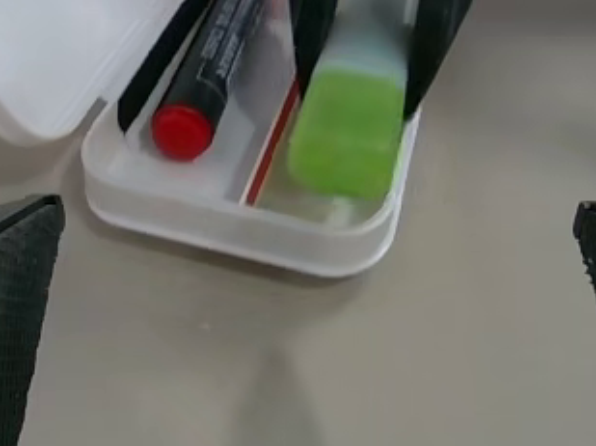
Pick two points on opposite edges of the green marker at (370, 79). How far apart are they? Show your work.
Physical size: about 2.7 cm
Endpoints: (314, 65), (406, 88)
Size in the image = sqrt((406 - 314)^2 + (88 - 65)^2) = 95 px
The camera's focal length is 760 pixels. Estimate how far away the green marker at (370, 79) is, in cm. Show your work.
Depth = focal length * physical size / size in the image = 760 * 2.7 / 95 = 21.6 cm
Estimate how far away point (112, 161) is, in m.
0.220
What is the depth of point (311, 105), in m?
0.208
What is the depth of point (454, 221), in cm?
21.4
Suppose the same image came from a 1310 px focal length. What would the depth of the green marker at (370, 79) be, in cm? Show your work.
Depth = focal length * physical size / size in the image = 1310 * 2.7 / 95 = 37.2 cm
